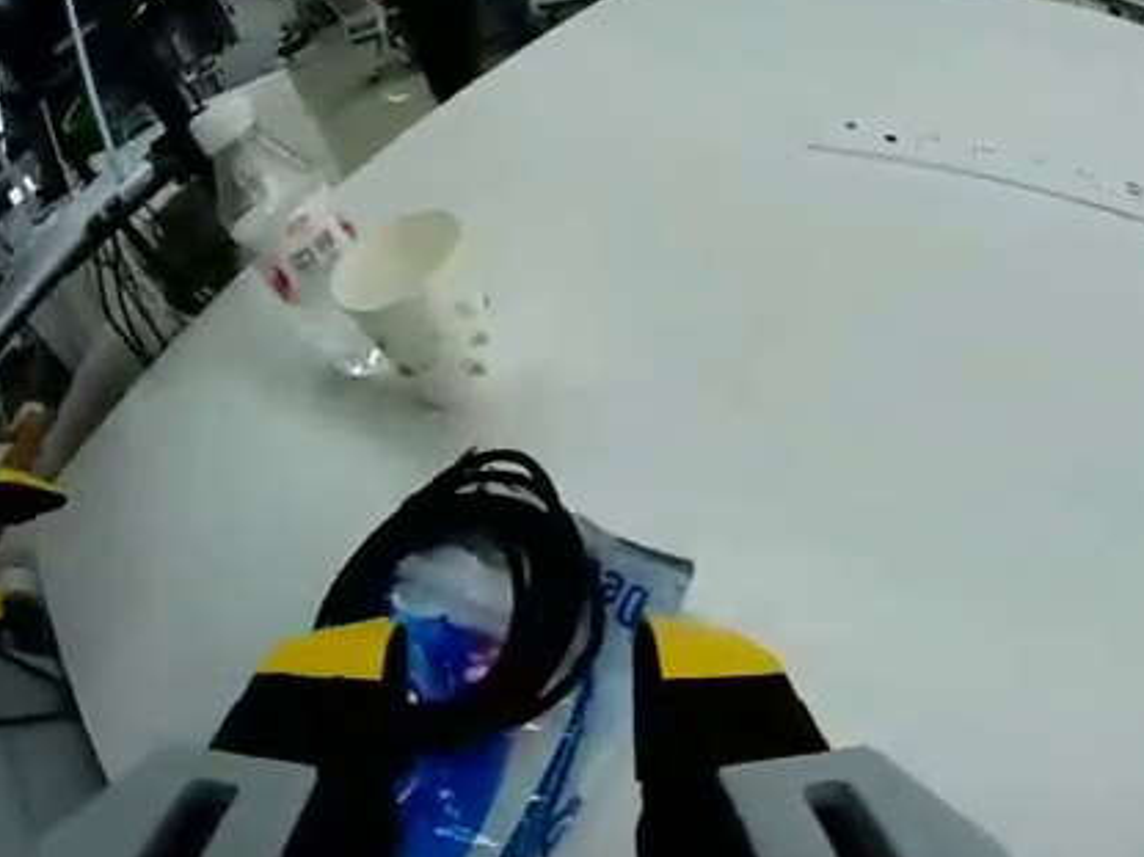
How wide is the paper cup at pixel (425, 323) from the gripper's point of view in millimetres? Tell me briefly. Somewhere near 53 mm.
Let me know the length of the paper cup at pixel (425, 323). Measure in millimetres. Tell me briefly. Roughly 91 mm.
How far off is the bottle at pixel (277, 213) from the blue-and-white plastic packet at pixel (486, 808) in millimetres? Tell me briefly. Around 265 mm, point to point.
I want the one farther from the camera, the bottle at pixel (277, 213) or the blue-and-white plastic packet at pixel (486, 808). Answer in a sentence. That would be the bottle.
